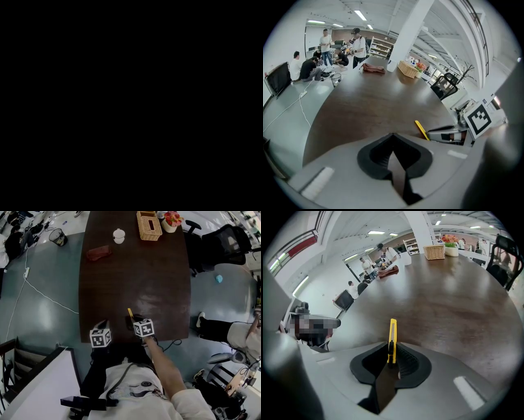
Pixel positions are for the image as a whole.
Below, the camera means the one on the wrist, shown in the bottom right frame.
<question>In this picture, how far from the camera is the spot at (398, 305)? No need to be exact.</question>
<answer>around 7 in</answer>
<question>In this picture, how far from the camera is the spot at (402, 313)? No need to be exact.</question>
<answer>around 6 in</answer>
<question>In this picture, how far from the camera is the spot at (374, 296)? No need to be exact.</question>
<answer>around 10 in</answer>
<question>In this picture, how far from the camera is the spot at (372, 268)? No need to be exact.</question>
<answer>around 106 in</answer>
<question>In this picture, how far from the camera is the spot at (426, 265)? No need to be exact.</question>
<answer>around 11 in</answer>
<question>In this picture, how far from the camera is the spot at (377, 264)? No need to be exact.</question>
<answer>around 135 in</answer>
